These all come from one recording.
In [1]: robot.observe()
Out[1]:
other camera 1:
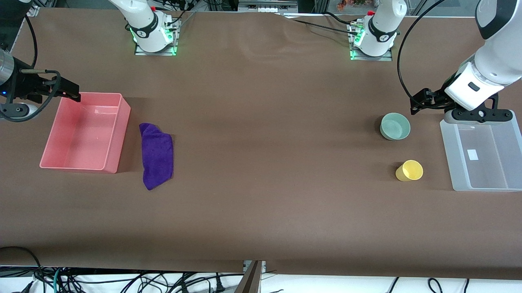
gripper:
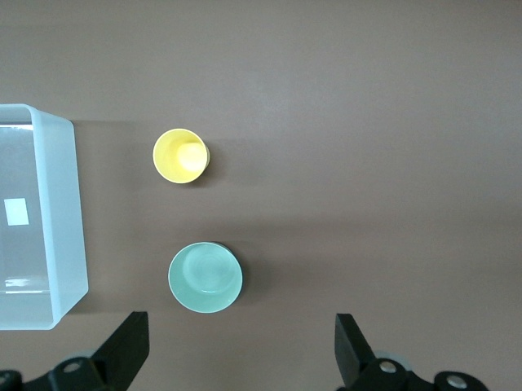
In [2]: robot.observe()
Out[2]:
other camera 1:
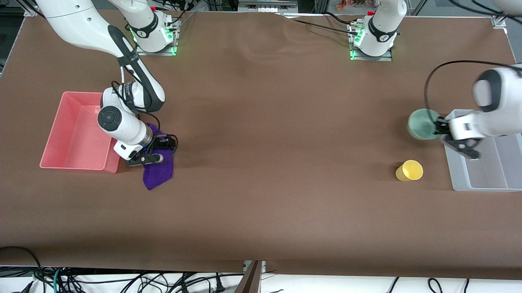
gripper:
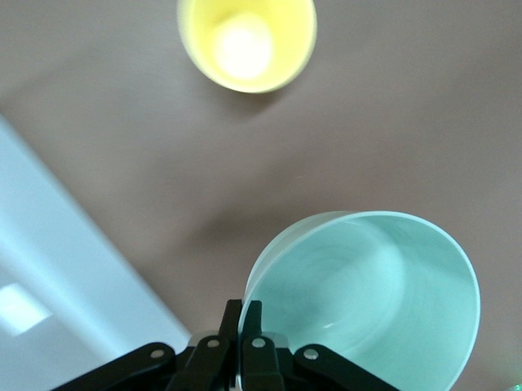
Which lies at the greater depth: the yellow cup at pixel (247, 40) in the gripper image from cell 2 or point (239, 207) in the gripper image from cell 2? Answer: point (239, 207) in the gripper image from cell 2
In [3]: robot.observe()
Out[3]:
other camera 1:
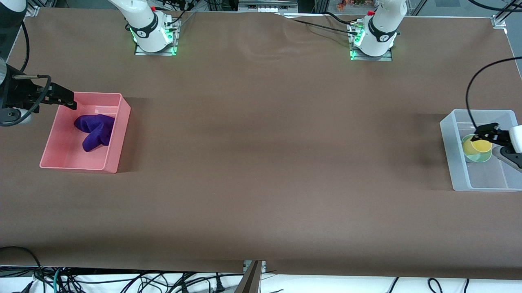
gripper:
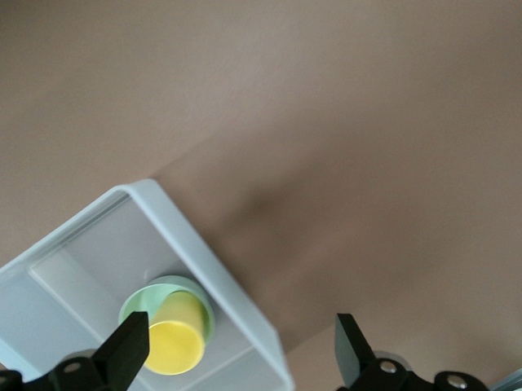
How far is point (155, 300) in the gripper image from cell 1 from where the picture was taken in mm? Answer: 567
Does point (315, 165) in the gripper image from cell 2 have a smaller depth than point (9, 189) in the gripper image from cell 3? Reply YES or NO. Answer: YES
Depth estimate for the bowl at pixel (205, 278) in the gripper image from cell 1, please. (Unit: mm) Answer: 556
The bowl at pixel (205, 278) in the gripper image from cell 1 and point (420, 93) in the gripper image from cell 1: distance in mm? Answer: 475
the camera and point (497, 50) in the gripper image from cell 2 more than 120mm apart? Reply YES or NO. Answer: YES
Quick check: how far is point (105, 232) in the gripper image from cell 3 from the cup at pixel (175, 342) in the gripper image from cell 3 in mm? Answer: 180
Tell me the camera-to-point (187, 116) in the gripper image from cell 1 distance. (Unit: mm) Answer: 515
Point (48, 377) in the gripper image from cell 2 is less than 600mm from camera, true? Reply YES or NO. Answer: YES
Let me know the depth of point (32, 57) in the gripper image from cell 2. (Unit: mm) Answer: 238
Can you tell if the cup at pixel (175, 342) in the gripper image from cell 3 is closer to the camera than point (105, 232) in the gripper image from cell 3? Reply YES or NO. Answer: YES
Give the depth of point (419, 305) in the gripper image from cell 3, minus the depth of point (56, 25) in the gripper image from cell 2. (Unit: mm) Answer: 250
